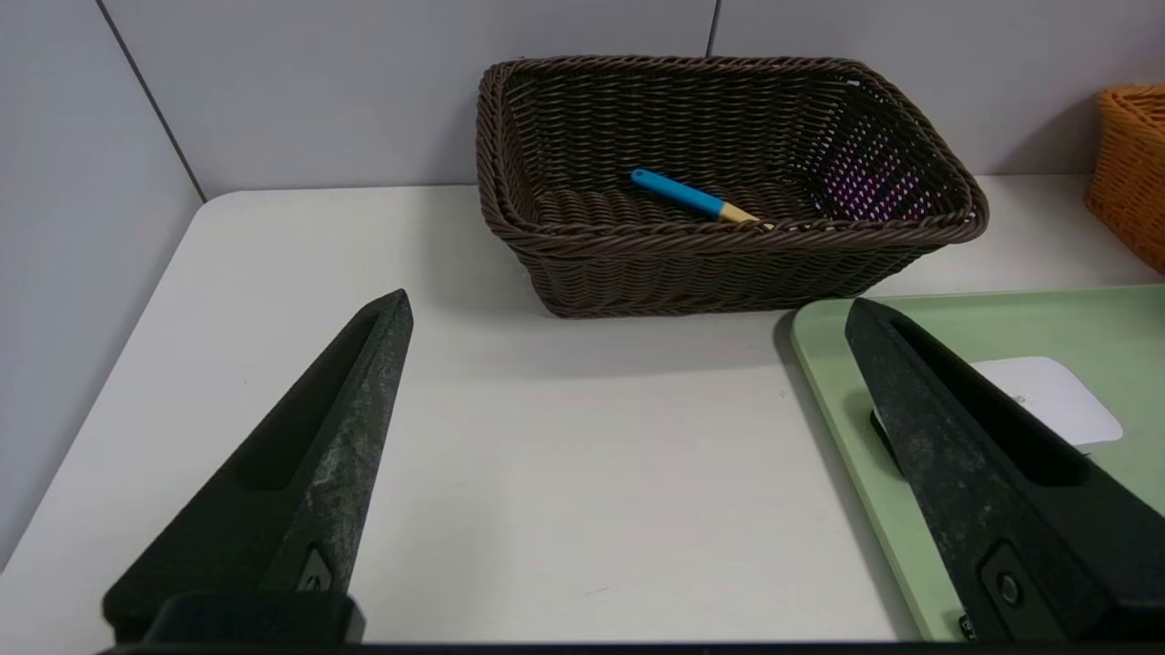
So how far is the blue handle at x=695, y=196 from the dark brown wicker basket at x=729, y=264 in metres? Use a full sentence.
In the real scene, the blue handle and the dark brown wicker basket are separated by 0.121 meters, point to point.
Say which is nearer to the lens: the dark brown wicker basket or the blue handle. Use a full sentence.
In the comparison between the dark brown wicker basket and the blue handle, the closer to the camera is the dark brown wicker basket.
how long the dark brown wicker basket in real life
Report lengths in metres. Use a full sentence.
The longest measurement of the dark brown wicker basket is around 0.296 meters.
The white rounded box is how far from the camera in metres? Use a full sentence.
The white rounded box sits 0.330 meters from the camera.
